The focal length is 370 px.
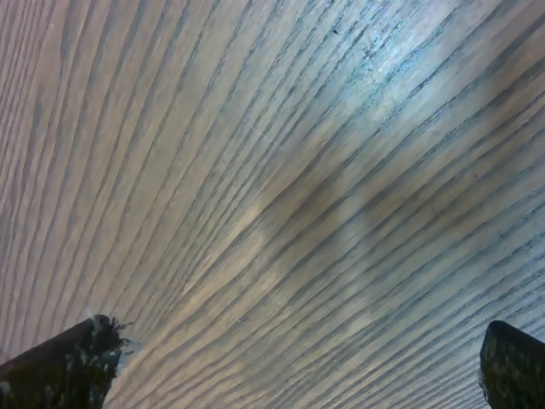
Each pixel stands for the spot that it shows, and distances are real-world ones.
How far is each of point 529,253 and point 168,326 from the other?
0.588 ft

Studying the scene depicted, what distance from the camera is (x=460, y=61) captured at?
0.354 feet

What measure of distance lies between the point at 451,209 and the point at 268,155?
71 mm

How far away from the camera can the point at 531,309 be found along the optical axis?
122 mm

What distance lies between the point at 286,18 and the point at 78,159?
0.131 metres

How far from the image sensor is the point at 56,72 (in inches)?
7.17

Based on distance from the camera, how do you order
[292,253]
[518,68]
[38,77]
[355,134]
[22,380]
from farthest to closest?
[38,77] > [292,253] > [355,134] > [518,68] > [22,380]

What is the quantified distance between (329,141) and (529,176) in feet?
0.219

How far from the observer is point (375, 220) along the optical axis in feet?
0.449

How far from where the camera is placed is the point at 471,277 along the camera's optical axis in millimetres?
128

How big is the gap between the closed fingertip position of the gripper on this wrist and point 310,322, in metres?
0.075

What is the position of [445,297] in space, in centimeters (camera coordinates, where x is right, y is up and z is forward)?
(6.6, -3.5, 13.5)

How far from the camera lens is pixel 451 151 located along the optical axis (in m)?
0.117

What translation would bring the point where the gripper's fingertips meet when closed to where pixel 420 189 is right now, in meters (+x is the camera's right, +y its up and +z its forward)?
(0.044, 0.040, 0.031)

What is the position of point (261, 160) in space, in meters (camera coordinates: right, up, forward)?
(-0.004, 0.018, 0.150)

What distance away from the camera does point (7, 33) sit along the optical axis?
18.8cm

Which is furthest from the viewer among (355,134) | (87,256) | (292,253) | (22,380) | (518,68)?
(87,256)

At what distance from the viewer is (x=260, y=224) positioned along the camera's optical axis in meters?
0.160

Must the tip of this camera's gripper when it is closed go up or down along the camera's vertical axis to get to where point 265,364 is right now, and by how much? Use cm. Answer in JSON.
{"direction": "down", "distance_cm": 4.6}

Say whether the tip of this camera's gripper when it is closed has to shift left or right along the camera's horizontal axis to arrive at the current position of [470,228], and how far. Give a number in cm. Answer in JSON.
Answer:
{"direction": "right", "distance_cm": 6.1}

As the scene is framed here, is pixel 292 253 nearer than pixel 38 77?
Yes

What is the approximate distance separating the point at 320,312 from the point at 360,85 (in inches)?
3.82

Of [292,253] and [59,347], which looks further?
[292,253]

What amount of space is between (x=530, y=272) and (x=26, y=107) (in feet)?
0.788

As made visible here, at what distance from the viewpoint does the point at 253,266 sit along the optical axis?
0.170 metres

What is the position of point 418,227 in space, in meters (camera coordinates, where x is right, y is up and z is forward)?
(0.053, -0.009, 0.130)
